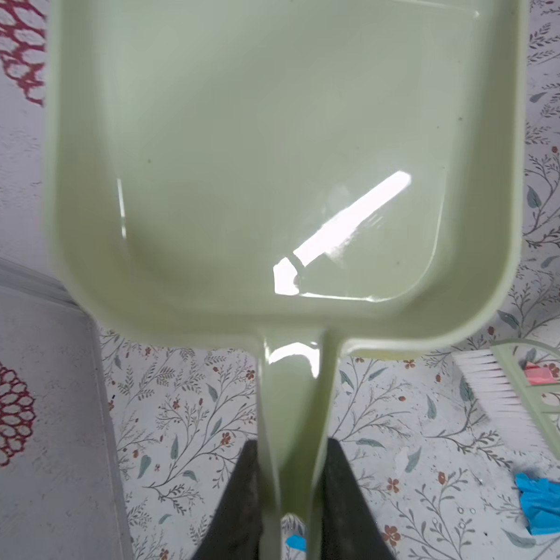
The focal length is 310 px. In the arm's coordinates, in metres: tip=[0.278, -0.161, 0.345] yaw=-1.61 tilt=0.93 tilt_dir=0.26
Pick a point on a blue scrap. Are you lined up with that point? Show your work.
Blue scrap: pixel (558, 506)
Spot straight below the gripper: (287, 460)
Error right in the picture ≈ 0.155 m
Error up in the picture ≈ -0.062 m
Picture right, in the arm's axes = (cos(yaw), sin(yaw)) = (cos(-1.61), sin(-1.61)) = (-0.039, -0.999)
Picture up, in the arm's axes = (-sin(yaw), cos(yaw)) = (0.999, -0.039)
Move = error right · picture right + error up · picture up = 0.155 · (-0.039, -0.999) + (-0.062) · (0.999, -0.039) = (-0.068, -0.152) m
Goal = tip + move = (0.278, -0.161) + (-0.068, -0.152) = (0.210, -0.313) m
Distance to move = √((-0.068)² + (-0.152)²) = 0.167 m
Lined up (within 0.02 m)? 0.167 ≥ 0.02, so no
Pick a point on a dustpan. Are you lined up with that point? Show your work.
Dustpan: pixel (284, 150)
Spot straight below the gripper: (287, 460)
Error right in the picture ≈ 0.010 m
Error up in the picture ≈ 0.086 m
Picture right, in the arm's axes = (cos(yaw), sin(yaw)) = (cos(-1.61), sin(-1.61)) = (-0.039, -0.999)
Picture up, in the arm's axes = (-sin(yaw), cos(yaw)) = (0.999, -0.039)
Move = error right · picture right + error up · picture up = 0.010 · (-0.039, -0.999) + 0.086 · (0.999, -0.039) = (0.086, -0.013) m
Goal = tip + move = (0.278, -0.161) + (0.086, -0.013) = (0.364, -0.174) m
Distance to move = √(0.086² + (-0.013)²) = 0.087 m
Lined up (within 0.02 m)? 0.087 ≥ 0.02, so no
